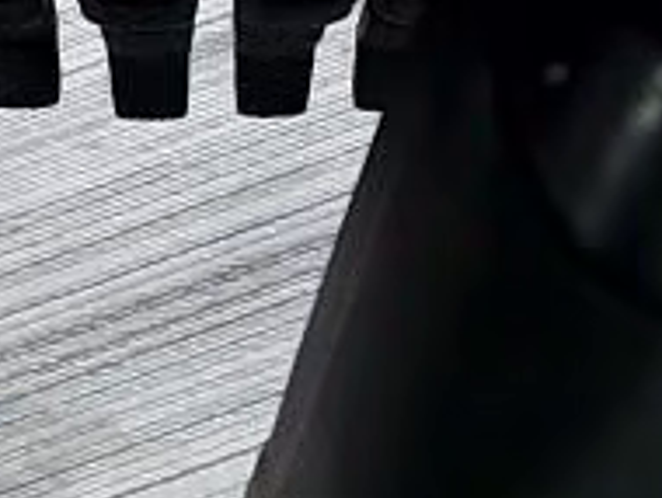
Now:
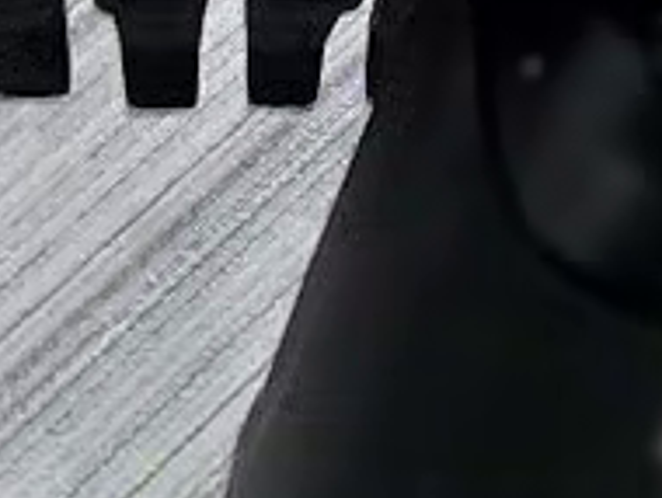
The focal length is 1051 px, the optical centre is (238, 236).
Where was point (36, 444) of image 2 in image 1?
[219, 351]
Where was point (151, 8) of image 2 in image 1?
on the gripper
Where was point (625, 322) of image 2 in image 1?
on the gripper
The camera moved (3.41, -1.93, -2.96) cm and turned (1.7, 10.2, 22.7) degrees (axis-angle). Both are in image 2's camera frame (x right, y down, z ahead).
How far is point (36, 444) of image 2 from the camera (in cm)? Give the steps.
In image 1: (219, 351)
Lens distortion: small
Without the rotation = (219, 351) rotated by (-1.7, -10.2, -22.7) degrees = (87, 419)
Parallax in x = 87 - 36 = 51 px
Pixels from centre = 87 - 238 = -151 px
Depth = (focal length * move right - pixels from centre * move ahead) / parallax = (1051 * 3.41 - (-151) * (-2.96)) / 51 = (3583.91 - 446.96) / 51 = 3136.95 / 51 = 61.5 cm
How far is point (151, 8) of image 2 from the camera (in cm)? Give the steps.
In image 1: it moves with the camera, so can't triangulate
Estimated depth ~ 12.9 cm
